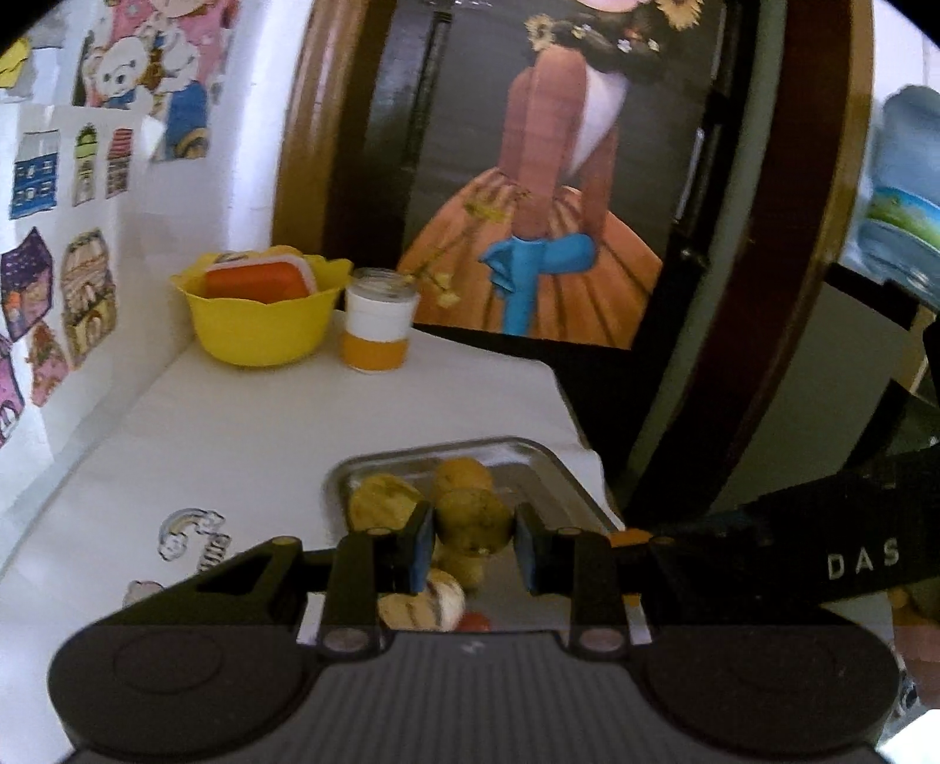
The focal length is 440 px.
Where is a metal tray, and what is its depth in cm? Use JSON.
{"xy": [527, 471], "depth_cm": 39.1}
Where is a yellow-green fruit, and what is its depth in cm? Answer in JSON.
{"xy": [471, 518], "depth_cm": 14.6}
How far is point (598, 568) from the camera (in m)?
0.09
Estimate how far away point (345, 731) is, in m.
0.04
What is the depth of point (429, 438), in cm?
41.8
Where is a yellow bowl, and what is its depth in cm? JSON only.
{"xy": [242, 332], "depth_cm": 39.2}
